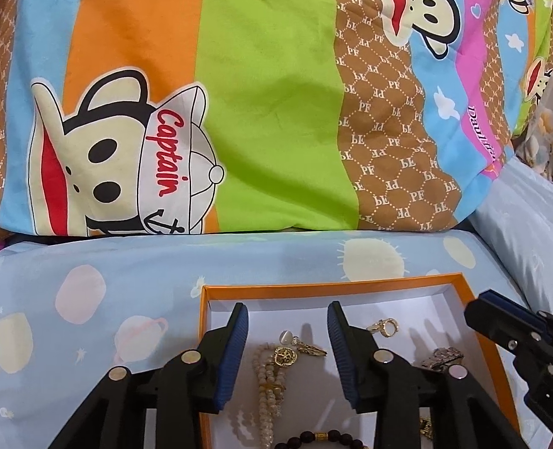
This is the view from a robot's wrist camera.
In three-dimensional space, how far apart are the spot at pixel (294, 408) and the spot at pixel (373, 305)? Say it as you would aloud. -> Ninety-nine millimetres
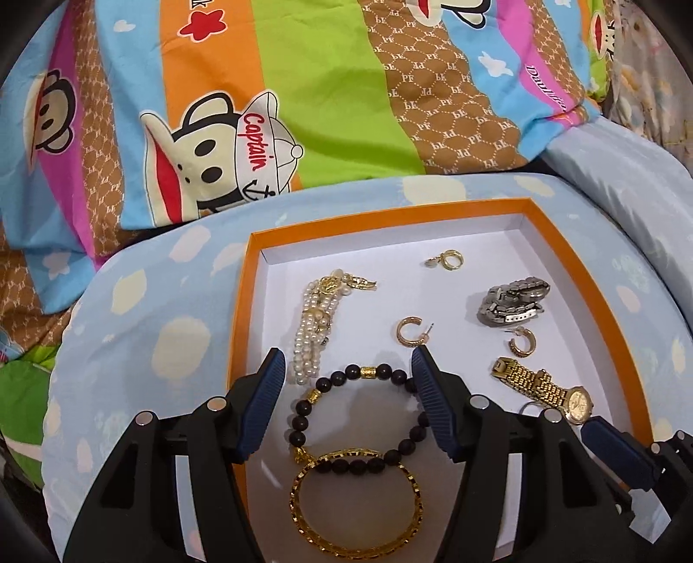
In three-dimensional space, how far apart are the spot at pixel (297, 83) and the spot at pixel (151, 336)? Say it as you would aloud. -> Three hundred five millimetres
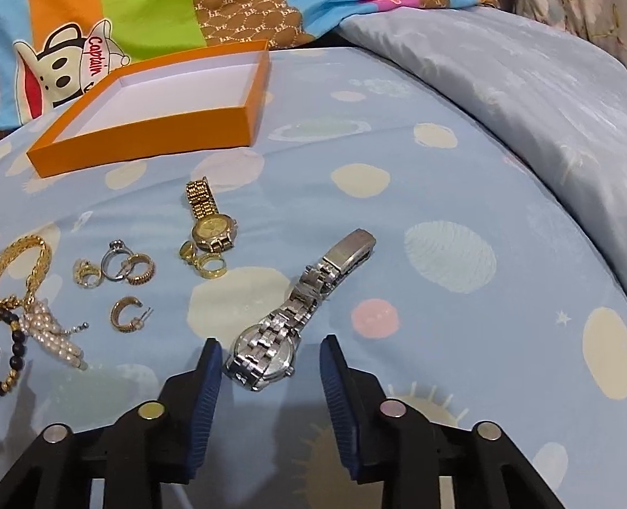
In three-dimensional space, how far apart are the spot at pixel (184, 304) and the spot at pixel (220, 492)? Say it as you would aloud. -> Eighty-five millimetres
